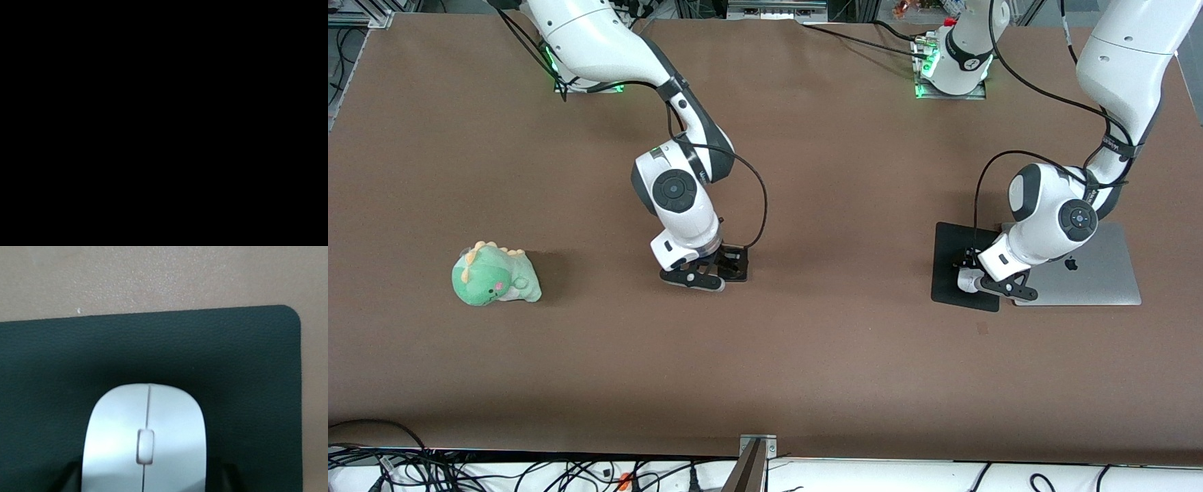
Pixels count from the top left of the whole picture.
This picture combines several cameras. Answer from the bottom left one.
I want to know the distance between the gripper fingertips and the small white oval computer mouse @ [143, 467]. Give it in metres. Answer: 0.027
